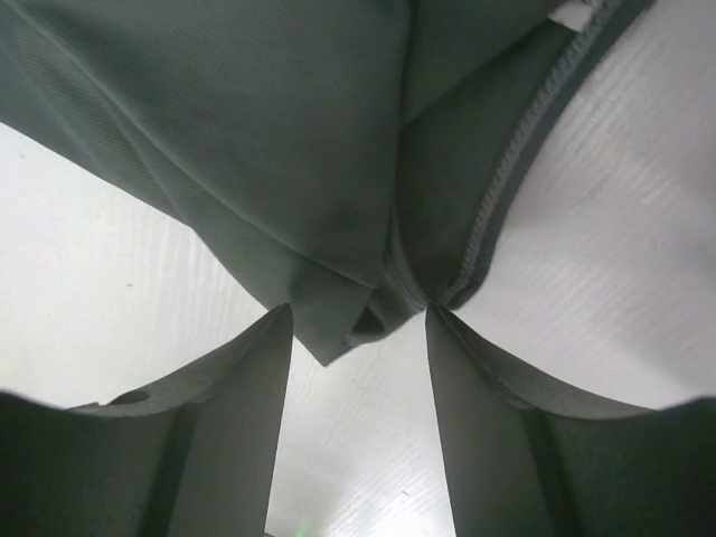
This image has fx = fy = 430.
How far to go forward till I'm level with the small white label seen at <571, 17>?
around 1.5 in
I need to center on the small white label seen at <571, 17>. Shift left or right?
right
